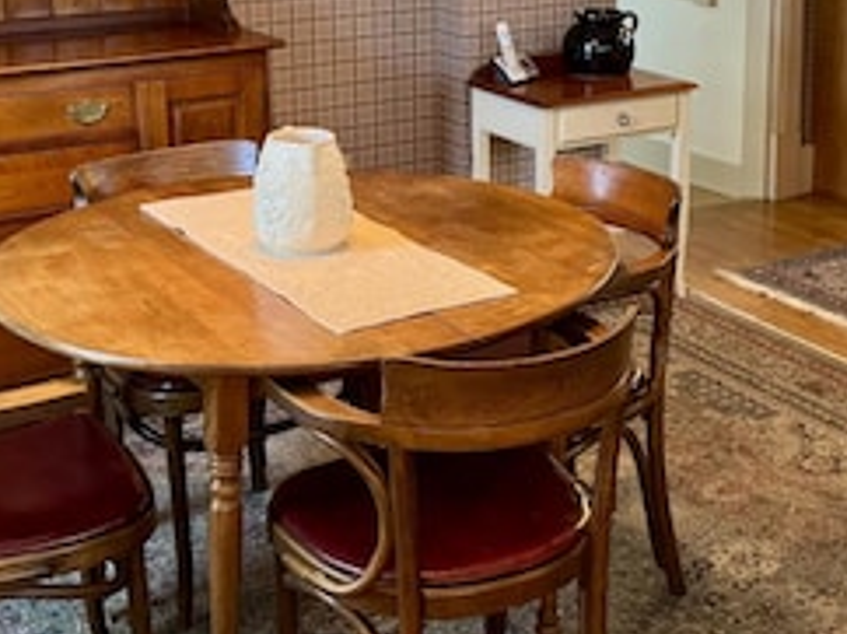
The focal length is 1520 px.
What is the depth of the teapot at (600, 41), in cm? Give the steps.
Edge pixels: (561, 41), (635, 41)
Real size ≈ 22.2 cm
Apparent size = 635 − 561 = 74 px
Distance from the camera = focal length × real size ÷ apparent size = 1520 × 22.2 ÷ 74 = 456.0 cm
